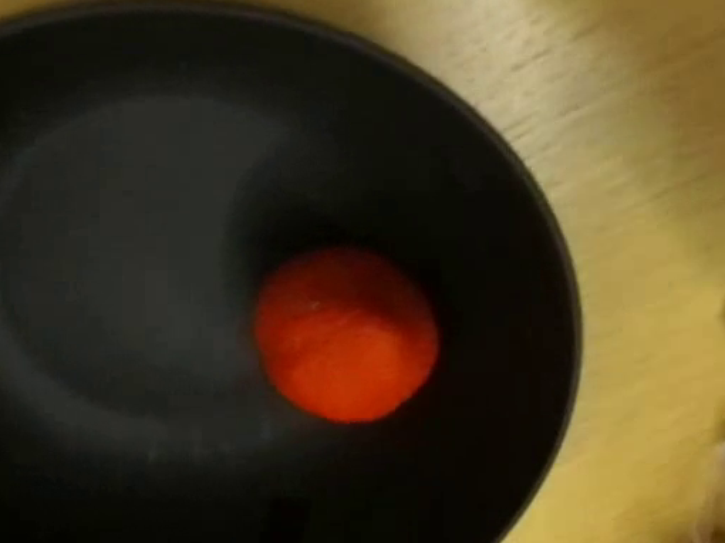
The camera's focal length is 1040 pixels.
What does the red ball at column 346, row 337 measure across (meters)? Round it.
0.04 m
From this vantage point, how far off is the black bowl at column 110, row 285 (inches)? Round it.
10 in
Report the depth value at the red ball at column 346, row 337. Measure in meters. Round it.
0.24 m
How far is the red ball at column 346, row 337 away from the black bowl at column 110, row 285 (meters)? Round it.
0.07 m
